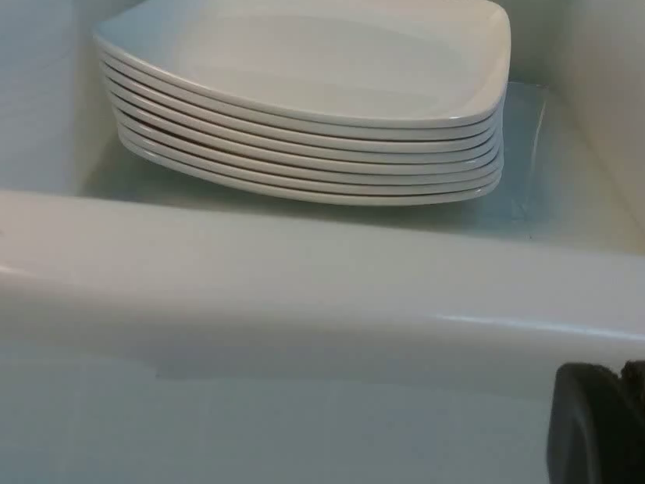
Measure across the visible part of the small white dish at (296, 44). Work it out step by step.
Actual size ≈ 22.6 cm
Opposite edges: (128, 10), (506, 80)
Apparent size = √((506 - 128)² + (80 - 10)²) = 384 px
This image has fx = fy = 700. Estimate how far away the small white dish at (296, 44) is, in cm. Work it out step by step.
Depth = focal length × actual size / apparent size = 700 × 22.6 / 384 = 41.2 cm
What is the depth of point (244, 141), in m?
0.37
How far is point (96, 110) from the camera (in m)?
0.42
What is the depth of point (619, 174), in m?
0.48
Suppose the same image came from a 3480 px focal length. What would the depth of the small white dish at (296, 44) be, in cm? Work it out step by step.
Depth = focal length × actual size / apparent size = 3480 × 22.6 / 384 = 204.8 cm
